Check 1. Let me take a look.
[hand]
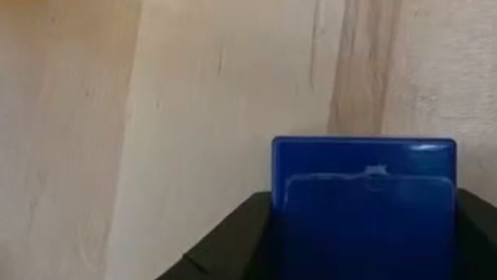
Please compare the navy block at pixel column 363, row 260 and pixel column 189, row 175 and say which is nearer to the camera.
The navy block at pixel column 363, row 260

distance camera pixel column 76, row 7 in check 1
Approximately 10.6 centimetres

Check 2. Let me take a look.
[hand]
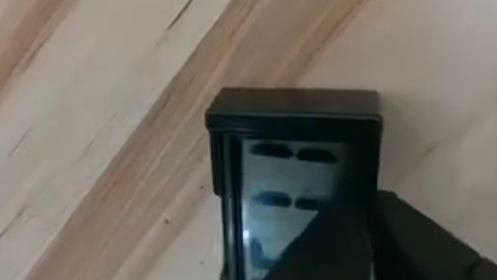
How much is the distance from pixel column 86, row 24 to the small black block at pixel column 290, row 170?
Approximately 5.2 centimetres

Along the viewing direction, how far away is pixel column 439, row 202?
Approximately 11.4 centimetres

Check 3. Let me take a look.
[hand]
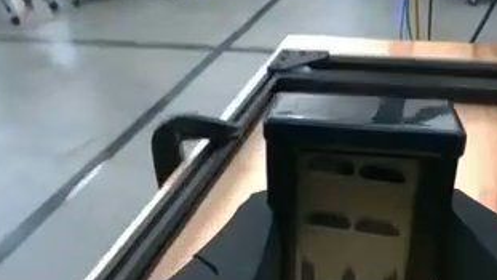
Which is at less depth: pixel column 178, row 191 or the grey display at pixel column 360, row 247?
The grey display at pixel column 360, row 247

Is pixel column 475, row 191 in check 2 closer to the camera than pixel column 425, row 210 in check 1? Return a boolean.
False

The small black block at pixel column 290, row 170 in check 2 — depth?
Approximately 9.7 centimetres

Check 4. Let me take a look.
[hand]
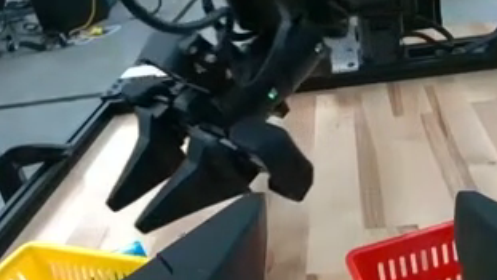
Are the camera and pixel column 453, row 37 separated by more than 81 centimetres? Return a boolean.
False

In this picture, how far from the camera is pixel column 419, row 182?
Approximately 44.0 centimetres

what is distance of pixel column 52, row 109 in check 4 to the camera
Approximately 315.0 centimetres

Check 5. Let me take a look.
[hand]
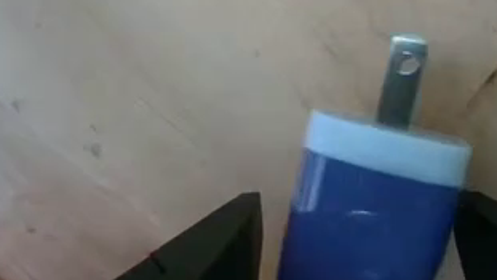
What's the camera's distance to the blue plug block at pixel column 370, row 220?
Approximately 8.8 centimetres

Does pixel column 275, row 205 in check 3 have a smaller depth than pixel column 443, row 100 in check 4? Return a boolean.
True

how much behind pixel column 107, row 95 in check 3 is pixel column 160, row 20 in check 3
Approximately 92.6 centimetres

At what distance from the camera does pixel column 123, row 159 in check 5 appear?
Approximately 13.0 centimetres

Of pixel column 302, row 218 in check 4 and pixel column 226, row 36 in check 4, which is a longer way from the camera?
Pixel column 302, row 218 in check 4

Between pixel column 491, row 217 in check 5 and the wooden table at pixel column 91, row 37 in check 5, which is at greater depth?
The wooden table at pixel column 91, row 37 in check 5

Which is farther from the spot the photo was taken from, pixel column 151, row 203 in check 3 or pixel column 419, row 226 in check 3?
Pixel column 151, row 203 in check 3

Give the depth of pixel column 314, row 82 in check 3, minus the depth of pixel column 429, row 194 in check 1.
48.6 centimetres

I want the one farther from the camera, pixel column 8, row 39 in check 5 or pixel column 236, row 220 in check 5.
Pixel column 8, row 39 in check 5

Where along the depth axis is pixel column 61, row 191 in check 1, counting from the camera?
Approximately 11.0 centimetres

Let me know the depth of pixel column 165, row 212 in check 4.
Approximately 36.3 centimetres

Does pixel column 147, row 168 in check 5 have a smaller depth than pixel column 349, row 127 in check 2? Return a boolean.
False

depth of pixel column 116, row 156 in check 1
Approximately 10.7 centimetres

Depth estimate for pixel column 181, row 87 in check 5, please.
Approximately 12.4 centimetres

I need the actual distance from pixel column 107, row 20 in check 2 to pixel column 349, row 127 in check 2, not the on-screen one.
Approximately 5.5 centimetres

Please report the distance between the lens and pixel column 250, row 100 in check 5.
Approximately 11.8 centimetres

